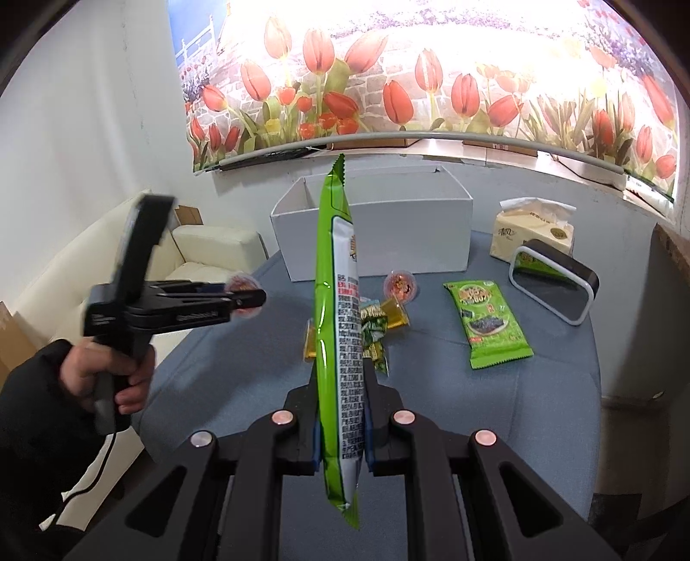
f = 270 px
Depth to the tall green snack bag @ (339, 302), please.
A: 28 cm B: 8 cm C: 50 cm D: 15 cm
B
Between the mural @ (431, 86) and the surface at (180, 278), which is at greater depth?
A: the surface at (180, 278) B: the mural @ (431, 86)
A
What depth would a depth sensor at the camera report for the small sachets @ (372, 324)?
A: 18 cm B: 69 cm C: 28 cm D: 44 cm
C
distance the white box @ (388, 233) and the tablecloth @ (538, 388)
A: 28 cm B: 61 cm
A
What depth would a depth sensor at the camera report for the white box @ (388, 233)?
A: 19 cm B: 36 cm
B
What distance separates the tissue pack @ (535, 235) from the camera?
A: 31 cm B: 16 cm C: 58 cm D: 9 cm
A
